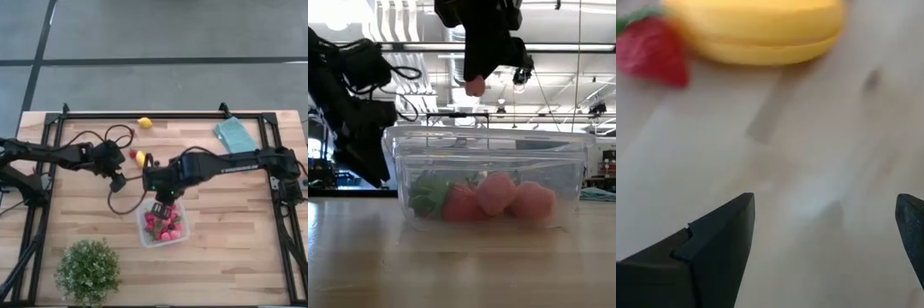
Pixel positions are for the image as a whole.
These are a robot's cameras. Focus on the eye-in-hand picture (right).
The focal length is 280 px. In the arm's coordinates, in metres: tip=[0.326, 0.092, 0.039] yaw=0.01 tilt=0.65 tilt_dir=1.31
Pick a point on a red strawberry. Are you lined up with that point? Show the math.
Red strawberry: pixel (645, 52)
Going straight down, the gripper lands at: (807, 211)
Gap right in the picture: about -0.076 m
Gap up in the picture: about 0.063 m
Picture right, in the arm's axes = (cos(yaw), sin(yaw)) = (cos(0.01), sin(0.01)) = (1.000, 0.010)
Picture up, in the arm's axes = (-sin(yaw), cos(yaw)) = (-0.010, 1.000)
Move = gap right * picture right + gap up * picture up = -0.076 * (1.000, 0.010) + 0.063 * (-0.010, 1.000) = (-0.077, 0.062) m
New position = tip + move = (0.326, 0.092) + (-0.077, 0.062) = (0.249, 0.154) m
Length of the move = sqrt((-0.077)^2 + 0.062^2) = 0.099 m
Lined up (within 0.02 m)? 0.099 >= 0.02, so no
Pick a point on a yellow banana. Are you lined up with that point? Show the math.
Yellow banana: pixel (756, 31)
Going straight down, the gripper lands at: (807, 211)
Gap right in the picture: about -0.031 m
Gap up in the picture: about 0.077 m
Picture right, in the arm's axes = (cos(yaw), sin(yaw)) = (cos(0.01), sin(0.01)) = (1.000, 0.010)
Picture up, in the arm's axes = (-sin(yaw), cos(yaw)) = (-0.010, 1.000)
Move = gap right * picture right + gap up * picture up = -0.031 * (1.000, 0.010) + 0.077 * (-0.010, 1.000) = (-0.032, 0.077) m
New position = tip + move = (0.326, 0.092) + (-0.032, 0.077) = (0.294, 0.169) m
Length of the move = sqrt((-0.032)^2 + 0.077^2) = 0.083 m
Lined up (within 0.02 m)? 0.083 >= 0.02, so no
